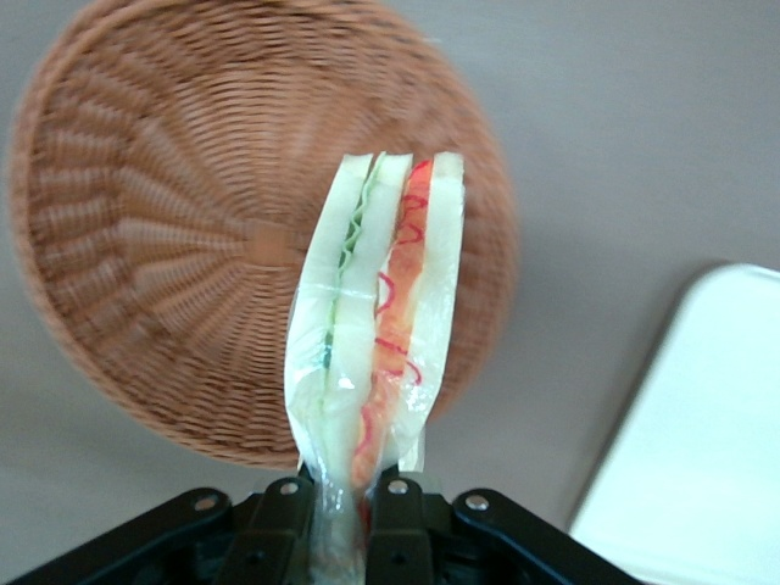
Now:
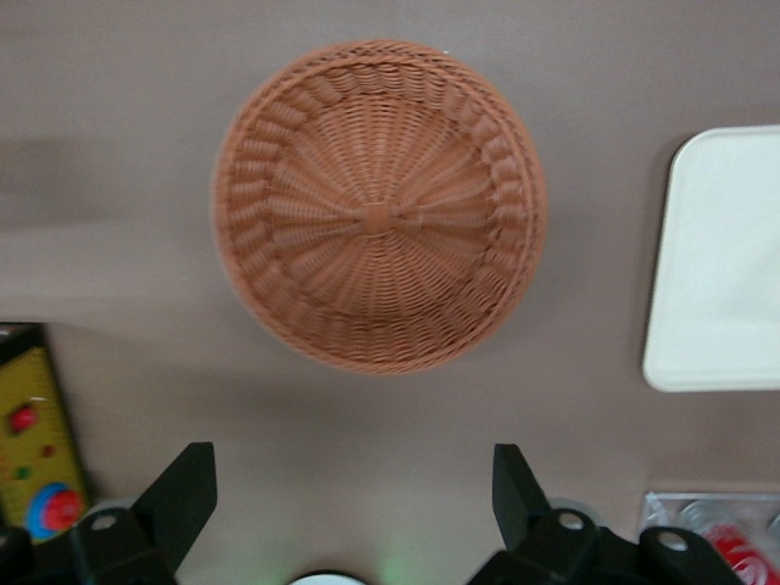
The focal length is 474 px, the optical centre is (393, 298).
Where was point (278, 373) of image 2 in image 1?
[93, 404]
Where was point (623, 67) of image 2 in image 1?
[665, 144]
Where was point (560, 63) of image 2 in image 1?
[583, 111]
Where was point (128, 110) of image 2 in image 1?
out of view
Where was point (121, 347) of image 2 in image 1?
out of view
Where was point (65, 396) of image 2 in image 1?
out of view
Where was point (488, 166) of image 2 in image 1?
hidden
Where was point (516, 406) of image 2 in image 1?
hidden
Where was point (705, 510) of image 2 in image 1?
out of view
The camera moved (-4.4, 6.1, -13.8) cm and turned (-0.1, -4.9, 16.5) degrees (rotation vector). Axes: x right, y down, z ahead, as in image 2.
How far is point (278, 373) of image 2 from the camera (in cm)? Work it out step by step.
Match in image 1: (93, 404)
Lens distortion: small
Without the rotation = (93, 404) rotated by (0.1, 4.9, -16.5) degrees = (186, 470)
Shift in y = 470 − 373 = 97 px
Pixels from centre = 470 − 298 = 172 px
Depth = (focal length × move down − pixels from centre × move ahead) ÷ shift = (474 × 6.1 − 172 × (-13.8)) ÷ 97 = (2891.4 − (-2373.6)) ÷ 97 = 5265 ÷ 97 = 54.3 cm
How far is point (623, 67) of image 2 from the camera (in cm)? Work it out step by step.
Match in image 1: (665, 144)
Lens distortion: small
Without the rotation = (665, 144) rotated by (0.1, 4.9, -16.5) degrees = (662, 55)
Shift in x = 662 − 623 = 39 px
Pixels from centre = 662 − 393 = 269 px
Depth = (focal length × move right − pixels from centre × move ahead) ÷ shift = (474 × (-4.4) − 269 × (-13.8)) ÷ 39 = (-2085.6 − (-3712.2)) ÷ 39 = 1626.6 ÷ 39 = 41.7 cm
